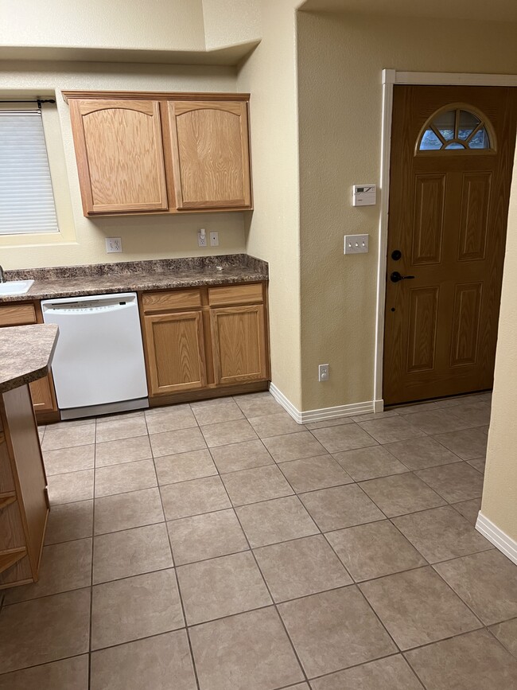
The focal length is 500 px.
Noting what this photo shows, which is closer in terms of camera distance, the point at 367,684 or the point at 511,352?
the point at 367,684

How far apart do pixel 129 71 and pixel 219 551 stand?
3.24m

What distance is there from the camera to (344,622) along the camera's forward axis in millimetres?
1738

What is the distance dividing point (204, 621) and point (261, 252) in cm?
256

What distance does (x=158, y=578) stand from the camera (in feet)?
6.51

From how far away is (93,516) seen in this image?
2.41 meters

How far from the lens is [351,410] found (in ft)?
11.1

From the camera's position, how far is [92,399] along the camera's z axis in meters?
3.47

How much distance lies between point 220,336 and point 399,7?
7.34 feet

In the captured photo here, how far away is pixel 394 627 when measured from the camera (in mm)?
1711

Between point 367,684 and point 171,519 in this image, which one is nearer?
point 367,684

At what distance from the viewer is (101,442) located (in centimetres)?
316

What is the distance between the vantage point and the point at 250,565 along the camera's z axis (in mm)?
2039

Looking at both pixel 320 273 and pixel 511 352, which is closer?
pixel 511 352

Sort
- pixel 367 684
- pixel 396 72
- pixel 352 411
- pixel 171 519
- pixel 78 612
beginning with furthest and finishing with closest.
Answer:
pixel 352 411, pixel 396 72, pixel 171 519, pixel 78 612, pixel 367 684

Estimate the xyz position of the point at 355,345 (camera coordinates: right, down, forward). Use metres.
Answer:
(0.63, 0.01, 3.26)

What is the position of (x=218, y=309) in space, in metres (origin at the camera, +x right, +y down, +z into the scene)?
(-0.29, -0.25, 3.56)

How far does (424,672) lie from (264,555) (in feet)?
2.45

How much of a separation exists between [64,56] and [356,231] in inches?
89.1

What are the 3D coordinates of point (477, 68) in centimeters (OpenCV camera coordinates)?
(131, -166, 298)

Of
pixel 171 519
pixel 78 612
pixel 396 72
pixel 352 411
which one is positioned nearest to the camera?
pixel 78 612

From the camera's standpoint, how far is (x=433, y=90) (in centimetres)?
297

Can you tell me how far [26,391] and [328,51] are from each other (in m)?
2.37
